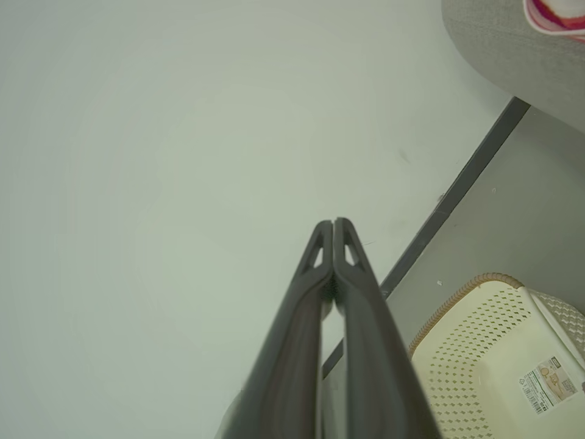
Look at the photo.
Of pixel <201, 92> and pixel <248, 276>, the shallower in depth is pixel <201, 92>.
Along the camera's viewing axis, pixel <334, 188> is 0.584 m out.
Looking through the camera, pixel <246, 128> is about 0.531 m away.
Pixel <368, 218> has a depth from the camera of 0.611 m.
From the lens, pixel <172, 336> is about 0.662 m away.
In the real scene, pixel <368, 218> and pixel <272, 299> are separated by 0.270 m, point to point.
